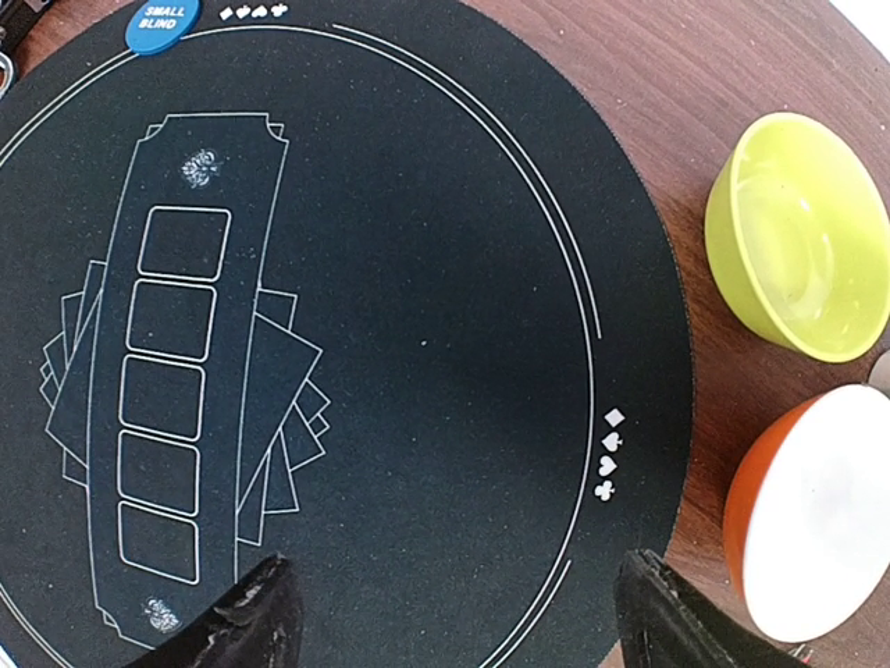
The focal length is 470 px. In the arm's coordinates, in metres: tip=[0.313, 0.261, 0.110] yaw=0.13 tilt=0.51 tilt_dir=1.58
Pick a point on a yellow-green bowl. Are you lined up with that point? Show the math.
Yellow-green bowl: at (800, 237)
Going straight down, the gripper lands at: (442, 487)
Gap right in the image ≈ 0.190 m
Gap up in the image ≈ 0.110 m
Image right, in the arm's axes = (cos(yaw), sin(yaw)) = (cos(0.13), sin(0.13)) = (0.992, 0.130)
Image up, in the arm's axes = (-sin(yaw), cos(yaw)) = (-0.130, 0.992)
Move = gap right × image right + gap up × image up = 0.190 × (0.992, 0.130) + 0.110 × (-0.130, 0.992) = (0.174, 0.134) m
Goal = tip + move = (0.313, 0.261) + (0.174, 0.134) = (0.487, 0.395) m
Length of the move = √(0.174² + 0.134²) = 0.220 m
Lined up (within 0.02 m)? 0.220 ≥ 0.02, so no
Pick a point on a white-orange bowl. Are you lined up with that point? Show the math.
White-orange bowl: at (814, 517)
Going straight down, the gripper lands at: (442, 487)
Gap right in the image ≈ 0.170 m
Gap up in the image ≈ -0.028 m
Image right, in the arm's axes = (cos(yaw), sin(yaw)) = (cos(0.13), sin(0.13)) = (0.992, 0.130)
Image up, in the arm's axes = (-sin(yaw), cos(yaw)) = (-0.130, 0.992)
Move = gap right × image right + gap up × image up = 0.170 × (0.992, 0.130) + (-0.028) × (-0.130, 0.992) = (0.172, -0.006) m
Goal = tip + move = (0.313, 0.261) + (0.172, -0.006) = (0.485, 0.255) m
Length of the move = √(0.172² + (-0.006)²) = 0.172 m
Lined up (within 0.02 m)? 0.172 ≥ 0.02, so no
